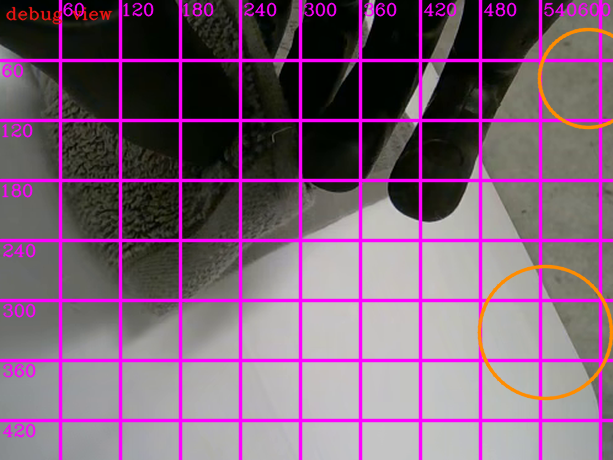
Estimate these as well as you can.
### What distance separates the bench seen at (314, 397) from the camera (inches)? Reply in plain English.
The bench seen at (314, 397) has a depth from the camera of 7.7 in.

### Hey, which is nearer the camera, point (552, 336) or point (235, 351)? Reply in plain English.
Point (552, 336) and point (235, 351) differ in depth, and the closer of them is point (235, 351).

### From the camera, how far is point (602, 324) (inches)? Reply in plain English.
The depth of point (602, 324) is 24.4 in.

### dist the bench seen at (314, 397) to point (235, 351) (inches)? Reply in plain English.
Going straight from the bench seen at (314, 397) to point (235, 351) covers 1.7 in.

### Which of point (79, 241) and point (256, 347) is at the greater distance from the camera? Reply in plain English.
Of point (79, 241) and point (256, 347), the camera is farther from point (256, 347).

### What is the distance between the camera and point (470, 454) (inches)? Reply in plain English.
The distance between the lens and point (470, 454) is 11.2 in.

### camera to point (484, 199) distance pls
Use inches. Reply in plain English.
Relative to the camera, point (484, 199) sits at a depth of 22.3 in.

